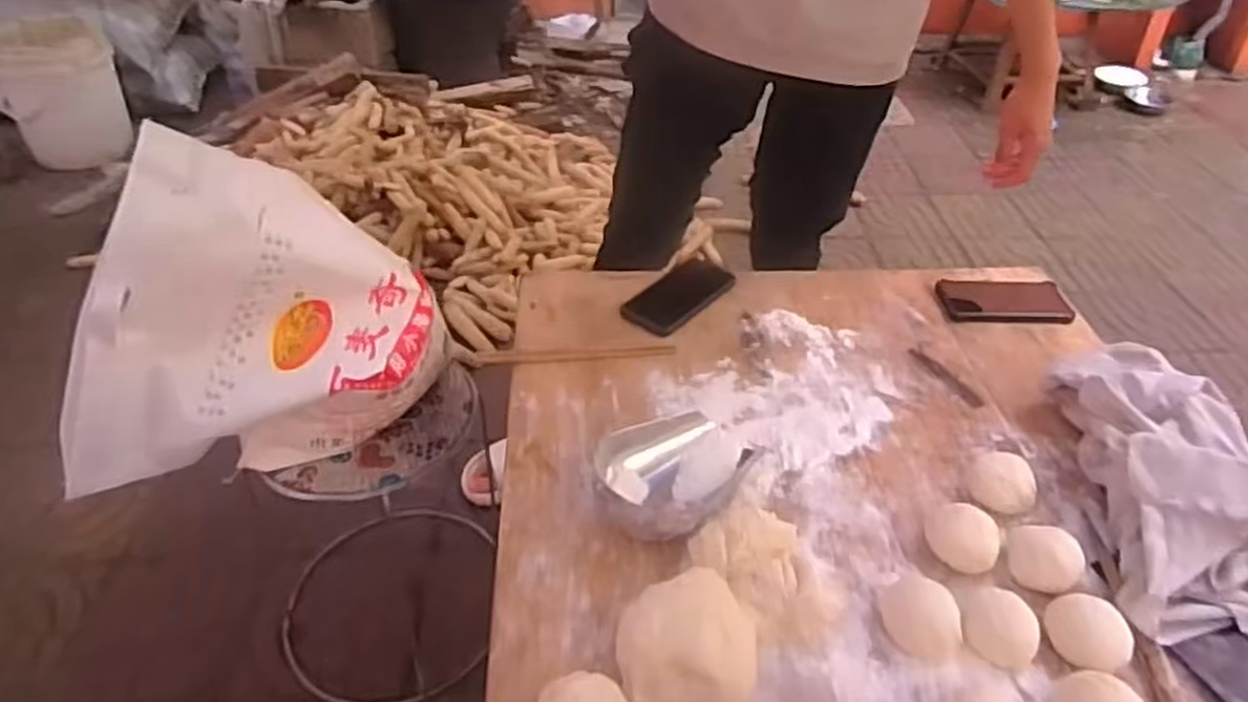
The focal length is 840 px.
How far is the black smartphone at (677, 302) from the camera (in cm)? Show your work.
Edges: (636, 328), (720, 263)
True size across the view ~ 13.9 cm
Size in pixels = sqrt((720 - 636)**2 + (328 - 263)**2) = 106 px
Depth = focal length * true size / size in pixels = 840 * 13.9 / 106 = 110.2 cm
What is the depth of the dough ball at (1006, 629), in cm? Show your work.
Edges: (1003, 588), (1003, 671)
True size across the view ~ 7.1 cm
Size in pixels = 671 - 588 = 83 px
Depth = focal length * true size / size in pixels = 840 * 7.1 / 83 = 71.9 cm
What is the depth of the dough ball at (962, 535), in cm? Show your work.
Edges: (923, 538), (1001, 538)
True size across the view ~ 7.3 cm
Size in pixels = 1001 - 923 = 78 px
Depth = focal length * true size / size in pixels = 840 * 7.3 / 78 = 78.6 cm
